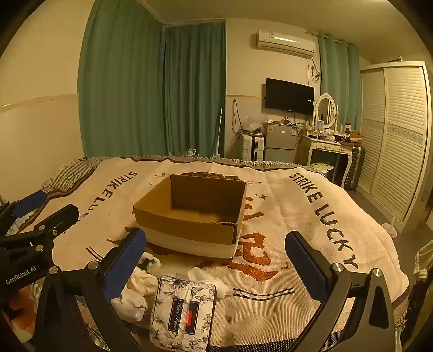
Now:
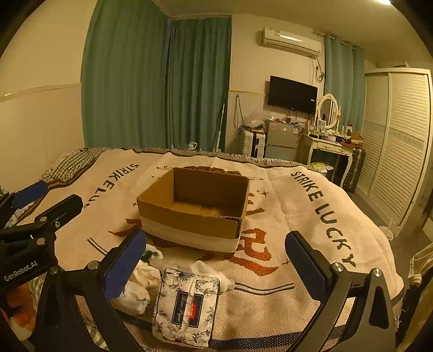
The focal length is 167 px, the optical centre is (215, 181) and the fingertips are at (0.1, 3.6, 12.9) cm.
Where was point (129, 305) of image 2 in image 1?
[127, 312]
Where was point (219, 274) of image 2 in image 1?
[216, 281]
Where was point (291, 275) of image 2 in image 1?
[290, 279]
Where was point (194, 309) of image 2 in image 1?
[190, 316]
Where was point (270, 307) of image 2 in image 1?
[269, 313]
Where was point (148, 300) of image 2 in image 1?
[145, 307]
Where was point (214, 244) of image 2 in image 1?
[212, 250]
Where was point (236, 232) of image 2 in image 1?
[232, 238]
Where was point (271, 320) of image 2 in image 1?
[270, 326]
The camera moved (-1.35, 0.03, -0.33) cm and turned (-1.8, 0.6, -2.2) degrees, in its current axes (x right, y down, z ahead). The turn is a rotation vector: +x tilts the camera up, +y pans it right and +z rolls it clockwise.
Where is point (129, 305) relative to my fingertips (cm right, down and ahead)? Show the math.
In image 1: (127, 312)
Lens distortion: too large to triangulate
Depth: about 17.1 cm
Right of the camera: about -12.7 cm
Down from the camera: about 18.1 cm
Offset = (right, down, depth) - fingertips = (-12.7, 18.1, 17.1) - (0.1, 3.6, 12.9) = (-12.8, 14.5, 4.2) cm
Is that point where the fingertips would close? no
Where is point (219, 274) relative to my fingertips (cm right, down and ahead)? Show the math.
In image 1: (216, 281)
Lens distortion: too large to triangulate
Depth: about 25.5 cm
Right of the camera: about 0.6 cm
Down from the camera: about 16.0 cm
Offset = (right, down, depth) - fingertips = (0.6, 16.0, 25.5) - (0.1, 3.6, 12.9) = (0.5, 12.4, 12.6) cm
Is that point where the fingertips would close? no
